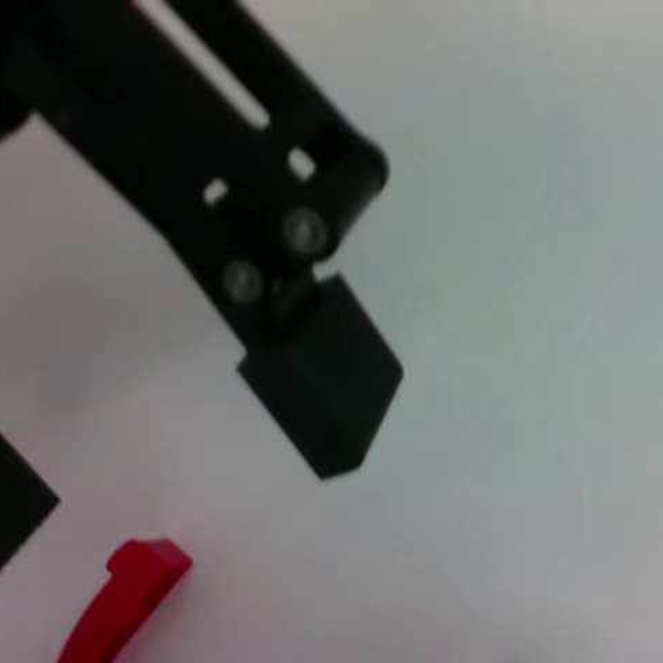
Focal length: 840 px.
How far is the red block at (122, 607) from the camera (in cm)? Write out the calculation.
Physical span ≈ 1.4 cm
Edge pixels: (99, 589), (143, 625)
Span in pixels = √((143 - 99)² + (625 - 589)²) = 57 px
Distance from the camera = focal length · physical span / span in pixels = 840 · 1.4 / 57 = 20.6 cm
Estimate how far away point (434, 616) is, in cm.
20.0
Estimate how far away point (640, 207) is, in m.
0.214
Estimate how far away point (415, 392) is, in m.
0.211
